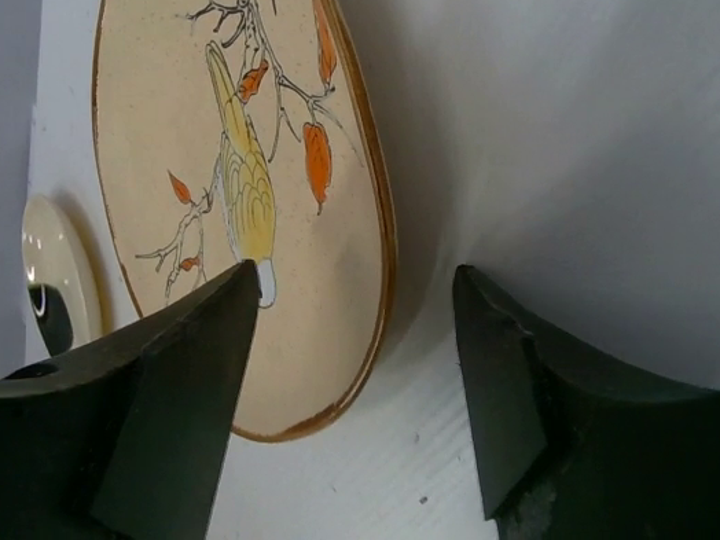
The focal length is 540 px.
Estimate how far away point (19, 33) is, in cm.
42.7
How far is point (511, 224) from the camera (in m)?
0.14
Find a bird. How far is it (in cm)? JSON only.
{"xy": [245, 188], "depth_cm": 20.6}
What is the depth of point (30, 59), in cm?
44.5
